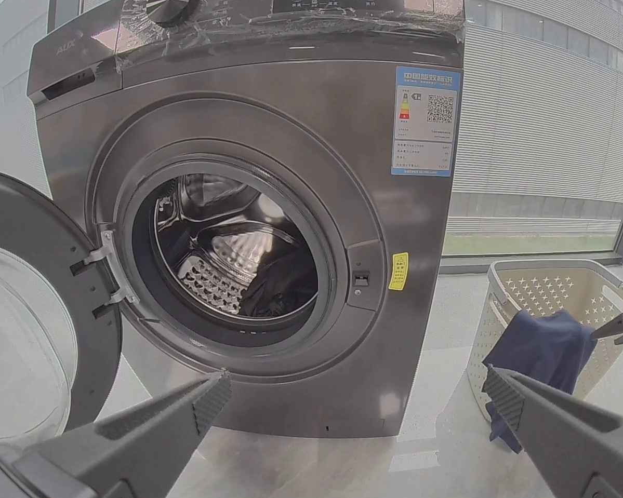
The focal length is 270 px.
- Which one is more distant from the lens: the drum at <233, 256> or pixel <324, 482>?
- Between the drum at <233, 256> and pixel <324, 482>, the greater distance from the camera belongs to the drum at <233, 256>.
- How far is the drum at <233, 256> located from pixel <415, 323>? In mm, please.
- The straight-line distance between the drum at <233, 256> and pixel <415, 323> is 490 millimeters.
- What is the depth value of pixel <415, 323>? In mm, please.
- Relative to the camera, pixel <415, 323> sits at a depth of 358 millimeters.
- I'd like the distance from the camera to pixel <325, 472>. In mm, please.
- Measured from the camera, pixel <325, 472> is 491 millimeters away.
